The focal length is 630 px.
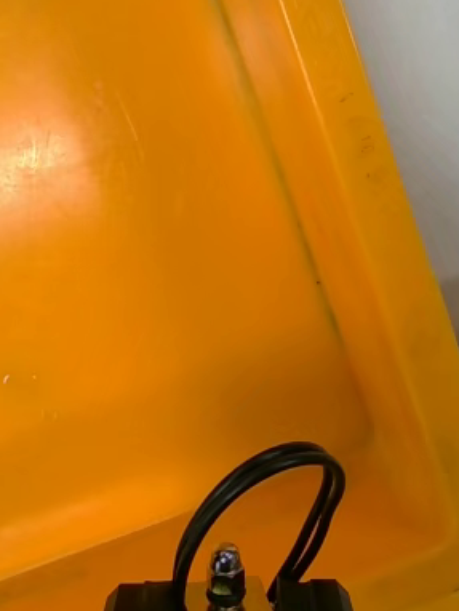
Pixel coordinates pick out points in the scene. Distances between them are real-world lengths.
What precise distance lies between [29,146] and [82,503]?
133 mm

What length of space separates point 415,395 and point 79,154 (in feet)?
0.445

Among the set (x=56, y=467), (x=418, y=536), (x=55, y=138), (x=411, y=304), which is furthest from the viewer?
(x=56, y=467)

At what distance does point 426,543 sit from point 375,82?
0.498 ft

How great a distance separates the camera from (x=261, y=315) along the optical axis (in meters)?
0.231

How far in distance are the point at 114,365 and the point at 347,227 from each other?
10.8cm

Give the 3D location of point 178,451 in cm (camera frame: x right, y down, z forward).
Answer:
(-1.9, 5.6, 23.9)

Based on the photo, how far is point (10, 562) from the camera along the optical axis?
0.243m

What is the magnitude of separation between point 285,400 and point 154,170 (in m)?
0.097

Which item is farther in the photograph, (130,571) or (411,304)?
(130,571)

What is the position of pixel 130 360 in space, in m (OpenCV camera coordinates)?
(-0.036, 0.020, 0.231)

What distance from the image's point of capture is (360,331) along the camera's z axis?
19.9 centimetres

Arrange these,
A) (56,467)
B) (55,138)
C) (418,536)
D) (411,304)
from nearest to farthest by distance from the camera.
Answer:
(411,304), (418,536), (55,138), (56,467)

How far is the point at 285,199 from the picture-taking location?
0.732 ft

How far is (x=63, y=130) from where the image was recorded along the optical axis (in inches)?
8.45

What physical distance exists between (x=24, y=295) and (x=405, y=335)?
13.4cm

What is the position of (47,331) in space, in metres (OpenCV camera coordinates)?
(-0.066, 0.010, 0.228)

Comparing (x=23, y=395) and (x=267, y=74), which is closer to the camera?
(x=267, y=74)

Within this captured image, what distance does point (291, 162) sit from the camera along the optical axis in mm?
216

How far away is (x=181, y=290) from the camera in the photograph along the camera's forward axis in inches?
8.95

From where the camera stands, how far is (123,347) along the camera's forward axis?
0.230 m

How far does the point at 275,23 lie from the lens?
154 mm

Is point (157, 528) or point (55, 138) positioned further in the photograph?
point (157, 528)
